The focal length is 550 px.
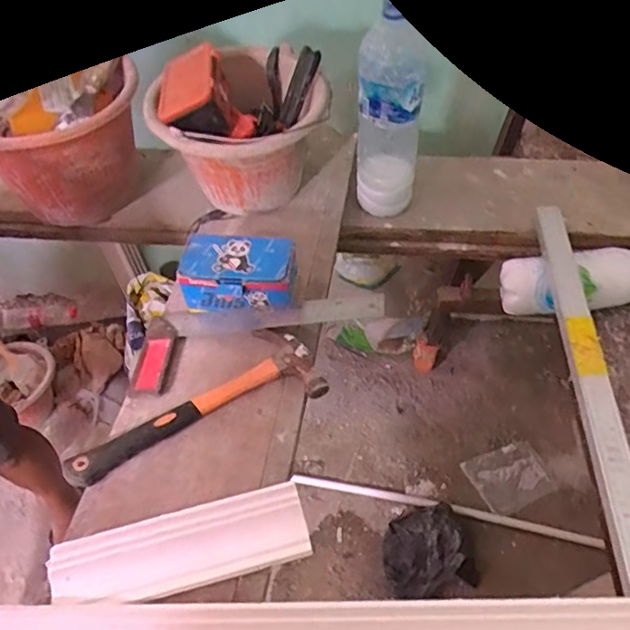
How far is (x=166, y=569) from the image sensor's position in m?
0.511

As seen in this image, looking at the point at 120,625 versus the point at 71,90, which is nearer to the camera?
the point at 120,625

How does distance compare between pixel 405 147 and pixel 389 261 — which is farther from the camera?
pixel 389 261

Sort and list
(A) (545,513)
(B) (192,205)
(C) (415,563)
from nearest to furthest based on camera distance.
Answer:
(B) (192,205)
(C) (415,563)
(A) (545,513)

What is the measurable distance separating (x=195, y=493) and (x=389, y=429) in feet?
3.263

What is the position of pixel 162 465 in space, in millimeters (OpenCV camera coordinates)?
(-162, 160, 581)

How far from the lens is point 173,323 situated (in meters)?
0.684

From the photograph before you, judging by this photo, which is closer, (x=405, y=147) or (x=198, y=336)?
(x=198, y=336)

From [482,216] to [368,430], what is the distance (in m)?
0.799

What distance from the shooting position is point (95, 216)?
0.905 metres

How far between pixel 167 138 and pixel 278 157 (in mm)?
144

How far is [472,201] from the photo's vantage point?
0.886 metres

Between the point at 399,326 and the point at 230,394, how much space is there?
1.015m

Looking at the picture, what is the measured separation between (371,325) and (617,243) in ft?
2.714

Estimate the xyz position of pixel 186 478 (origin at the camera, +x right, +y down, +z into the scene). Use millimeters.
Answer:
(-133, 169, 567)

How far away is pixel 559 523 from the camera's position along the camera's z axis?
1318 mm

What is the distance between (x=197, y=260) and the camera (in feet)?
2.184

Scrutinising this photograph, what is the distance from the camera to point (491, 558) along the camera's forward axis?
4.038 ft

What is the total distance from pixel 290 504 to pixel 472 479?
97.9cm

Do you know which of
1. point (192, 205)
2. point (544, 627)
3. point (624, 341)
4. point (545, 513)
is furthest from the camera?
point (545, 513)

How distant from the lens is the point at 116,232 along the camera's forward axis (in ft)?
3.036

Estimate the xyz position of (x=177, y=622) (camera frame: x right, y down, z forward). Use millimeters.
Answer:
(-121, 271, 482)

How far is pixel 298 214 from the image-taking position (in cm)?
82.4
